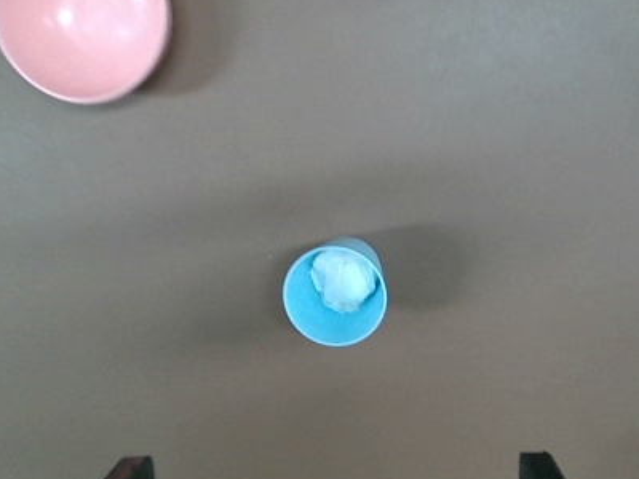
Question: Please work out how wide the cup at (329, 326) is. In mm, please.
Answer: Around 83 mm

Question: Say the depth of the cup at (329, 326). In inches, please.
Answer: Around 19.8 in

